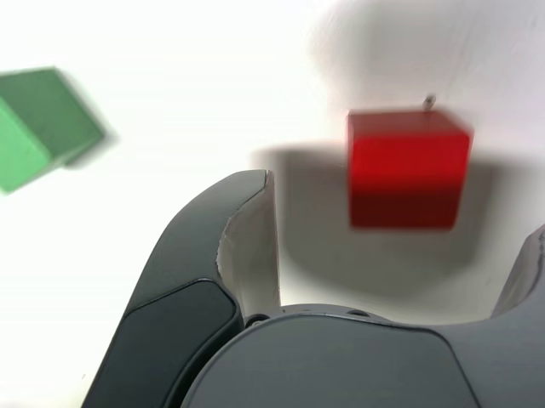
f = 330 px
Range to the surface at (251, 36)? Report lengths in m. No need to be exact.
0.14 m
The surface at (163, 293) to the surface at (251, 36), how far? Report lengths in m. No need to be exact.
0.12 m
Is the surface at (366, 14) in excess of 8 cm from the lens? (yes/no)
yes
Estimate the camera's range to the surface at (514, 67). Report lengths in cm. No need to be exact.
13 cm
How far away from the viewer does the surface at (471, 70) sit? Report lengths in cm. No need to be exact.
14 cm
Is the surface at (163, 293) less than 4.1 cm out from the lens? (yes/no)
no
